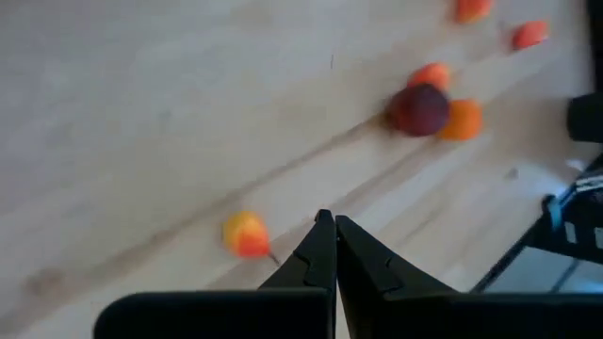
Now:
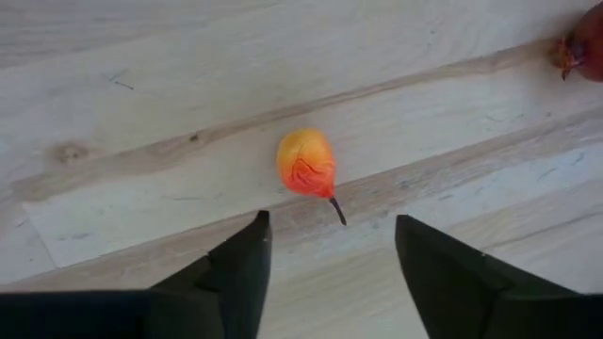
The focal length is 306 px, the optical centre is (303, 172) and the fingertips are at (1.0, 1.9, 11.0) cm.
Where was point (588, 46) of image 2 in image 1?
[397, 120]
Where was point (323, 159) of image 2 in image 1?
[259, 229]
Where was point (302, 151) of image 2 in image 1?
[245, 227]
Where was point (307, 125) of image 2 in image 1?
[241, 208]
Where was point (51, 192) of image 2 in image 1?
[32, 320]
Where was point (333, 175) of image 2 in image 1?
[266, 238]
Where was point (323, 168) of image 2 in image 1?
[260, 235]
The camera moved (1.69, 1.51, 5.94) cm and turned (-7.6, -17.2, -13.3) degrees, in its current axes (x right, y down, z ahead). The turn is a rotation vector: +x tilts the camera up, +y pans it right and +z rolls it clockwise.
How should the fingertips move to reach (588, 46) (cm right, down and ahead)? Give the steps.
In image 1: (397, 120)
Lens distortion: small
With the camera's turn undone = (397, 120) rotated by (7.6, 17.2, 13.3) degrees = (533, 105)
Shift in y = 105 - 46 = 59 px
Pixels from centre = 105 - 172 = -67 px
Depth = (focal length * move down - pixels from centre * move ahead) / shift = (306 * 1.51 - (-67) * 5.94) / 59 = (462.06 - (-397.98)) / 59 = 860.04 / 59 = 14.6 cm
Right of the camera = (x - centre x) * depth / focal length = (588 - 303) * 14.6 / 306 = 13.6 cm
Down from the camera = (y - centre y) * depth / focal length = (46 - 172) * 14.6 / 306 = -6.0 cm
Offset = (right, down, depth) - fingertips = (13.6, -6.0, 14.6) - (1.0, 1.9, 11.0) = (12.6, -7.9, 3.6) cm
If I closed now, would that point be between the fingertips? no
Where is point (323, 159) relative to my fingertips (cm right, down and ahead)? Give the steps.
In image 1: (259, 229)
Lens distortion: small
With the camera's turn undone = (259, 229) rotated by (7.6, 17.2, 13.3) degrees = (344, 187)
Shift in y = 187 - 159 = 28 px
Pixels from centre = 187 - 172 = 15 px
Depth = (focal length * move down - pixels from centre * move ahead) / shift = (306 * 1.51 - 15 * 5.94) / 28 = (462.06 - 89.1) / 28 = 372.96 / 28 = 13.3 cm
Right of the camera = (x - centre x) * depth / focal length = (323 - 303) * 13.3 / 306 = 0.9 cm
Down from the camera = (y - centre y) * depth / focal length = (159 - 172) * 13.3 / 306 = -0.6 cm
Offset = (right, down, depth) - fingertips = (0.9, -0.6, 13.3) - (1.0, 1.9, 11.0) = (-0.1, -2.5, 2.3) cm
If I closed now, would that point be between the fingertips? no
